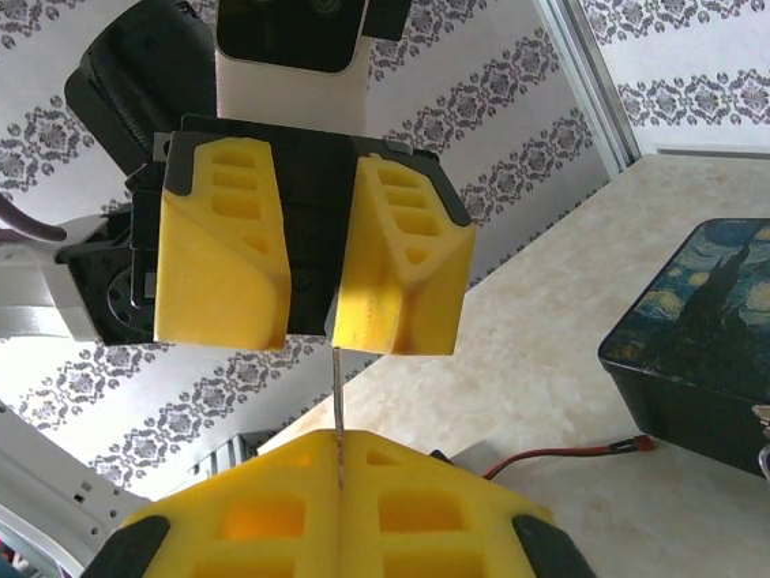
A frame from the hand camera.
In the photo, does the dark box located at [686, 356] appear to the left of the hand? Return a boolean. False
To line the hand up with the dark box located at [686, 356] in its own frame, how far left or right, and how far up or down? Right 0.241 metres, down 0.147 metres
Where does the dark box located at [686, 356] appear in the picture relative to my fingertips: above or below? Above
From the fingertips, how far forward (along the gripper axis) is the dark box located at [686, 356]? Approximately 0.228 metres
